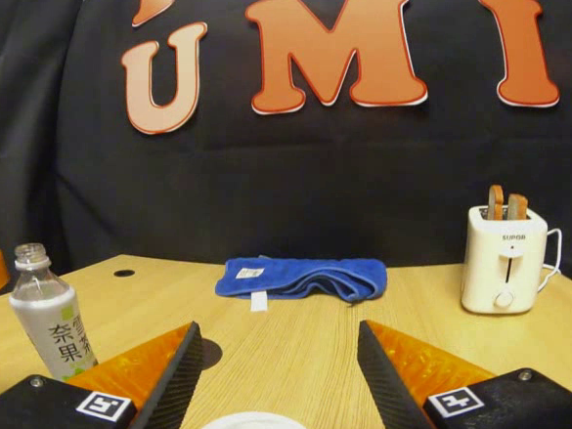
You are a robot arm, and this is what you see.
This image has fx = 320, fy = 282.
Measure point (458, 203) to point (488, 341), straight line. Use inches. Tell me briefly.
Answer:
Roughly 12.5 inches.
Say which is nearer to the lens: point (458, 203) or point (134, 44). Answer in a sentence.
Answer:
Point (458, 203) sits closer.
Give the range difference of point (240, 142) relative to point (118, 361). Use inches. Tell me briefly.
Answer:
Looks like 21.6 inches.
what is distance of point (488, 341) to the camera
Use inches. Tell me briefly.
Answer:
12.1 inches.
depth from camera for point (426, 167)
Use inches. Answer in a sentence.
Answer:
That's 21.3 inches.
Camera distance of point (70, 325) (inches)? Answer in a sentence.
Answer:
The camera is 7.3 inches from point (70, 325).
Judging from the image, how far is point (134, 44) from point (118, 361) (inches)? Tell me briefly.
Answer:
approx 37.1 inches
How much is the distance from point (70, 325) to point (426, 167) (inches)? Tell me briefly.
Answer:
Looks like 23.3 inches.
